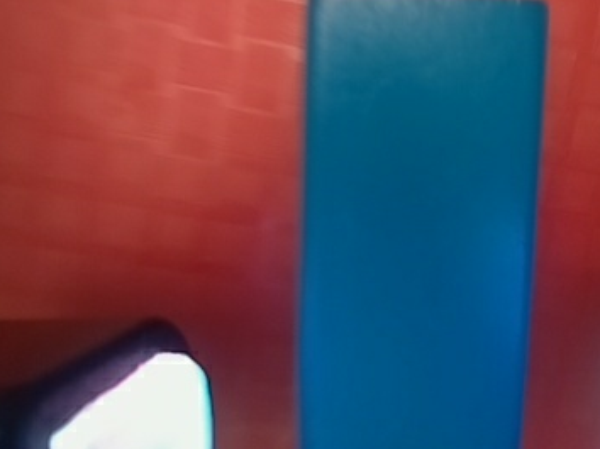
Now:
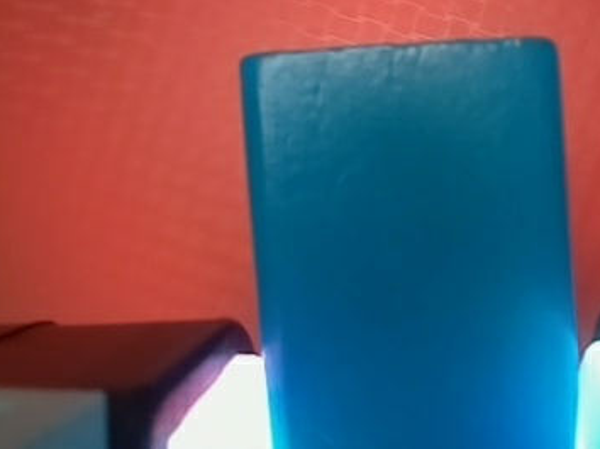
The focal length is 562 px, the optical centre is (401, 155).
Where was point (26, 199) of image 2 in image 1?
out of view
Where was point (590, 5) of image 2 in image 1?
out of view
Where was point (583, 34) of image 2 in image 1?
out of view
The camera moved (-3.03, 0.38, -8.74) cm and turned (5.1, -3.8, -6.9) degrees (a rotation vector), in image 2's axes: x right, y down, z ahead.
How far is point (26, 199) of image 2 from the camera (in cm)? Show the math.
In image 1: out of view, so can't triangulate
Estimated depth: about 17.2 cm
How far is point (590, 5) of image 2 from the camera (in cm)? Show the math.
In image 1: out of view, so can't triangulate
Estimated depth: about 16.8 cm
